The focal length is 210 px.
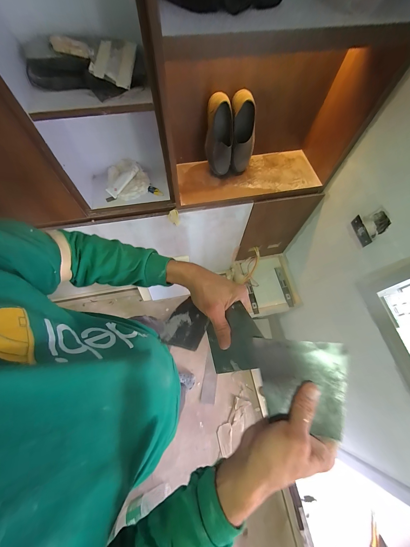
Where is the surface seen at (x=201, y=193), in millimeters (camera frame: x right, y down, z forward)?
(-15, -355, 917)

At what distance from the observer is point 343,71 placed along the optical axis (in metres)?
0.747

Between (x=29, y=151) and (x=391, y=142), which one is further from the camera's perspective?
(x=391, y=142)

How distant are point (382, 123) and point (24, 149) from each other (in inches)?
44.24

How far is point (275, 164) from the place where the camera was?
1.000 m

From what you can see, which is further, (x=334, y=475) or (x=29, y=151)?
(x=334, y=475)

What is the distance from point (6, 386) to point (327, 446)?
30.3 centimetres

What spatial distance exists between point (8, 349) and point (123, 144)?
77.3 cm

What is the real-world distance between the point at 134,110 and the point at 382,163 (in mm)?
859

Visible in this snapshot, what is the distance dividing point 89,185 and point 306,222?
113.5 cm

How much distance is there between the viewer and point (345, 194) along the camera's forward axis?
35.14 inches

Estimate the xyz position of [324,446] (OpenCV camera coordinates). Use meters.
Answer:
(0.125, 0.180, 0.216)

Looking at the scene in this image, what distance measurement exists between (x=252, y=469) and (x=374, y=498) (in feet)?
6.668

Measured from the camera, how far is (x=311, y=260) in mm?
1268

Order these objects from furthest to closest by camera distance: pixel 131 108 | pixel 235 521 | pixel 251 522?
pixel 251 522 → pixel 131 108 → pixel 235 521

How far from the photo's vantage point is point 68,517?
0.184m

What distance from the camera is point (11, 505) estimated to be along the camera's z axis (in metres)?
0.146

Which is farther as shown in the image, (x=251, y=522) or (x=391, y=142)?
(x=251, y=522)

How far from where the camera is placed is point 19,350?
0.647 feet

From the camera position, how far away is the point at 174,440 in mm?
1083

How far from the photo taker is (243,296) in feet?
0.979

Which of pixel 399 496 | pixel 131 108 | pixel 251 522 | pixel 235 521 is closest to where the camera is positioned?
pixel 235 521

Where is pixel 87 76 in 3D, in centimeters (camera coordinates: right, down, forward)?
(-29.6, -49.8, 52.2)
